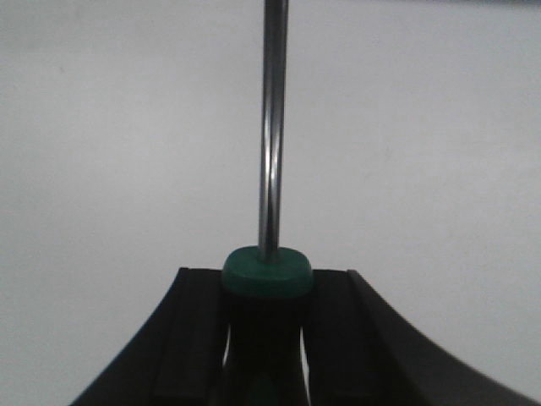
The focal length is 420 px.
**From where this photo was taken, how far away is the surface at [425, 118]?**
about 37.1 cm

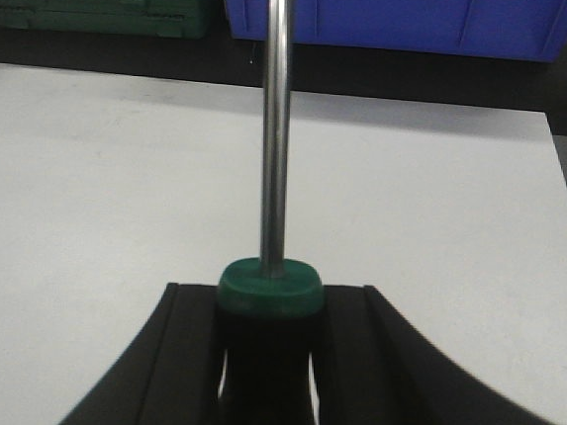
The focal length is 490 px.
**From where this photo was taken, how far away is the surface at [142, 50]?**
about 72.3 cm

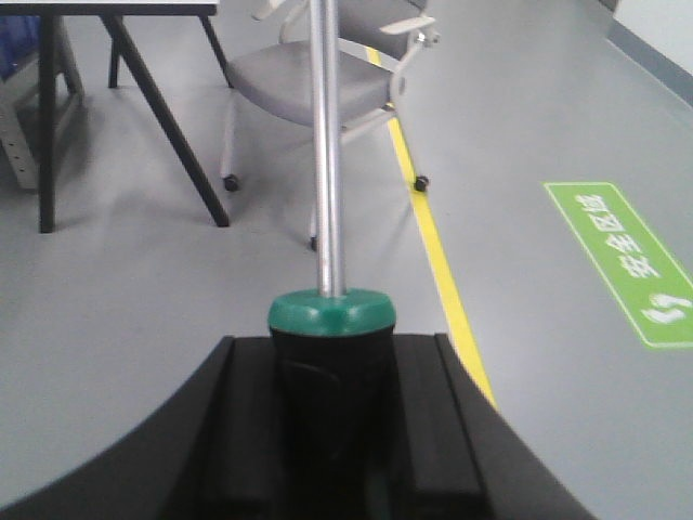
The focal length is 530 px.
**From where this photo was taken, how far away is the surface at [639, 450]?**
about 121.6 cm

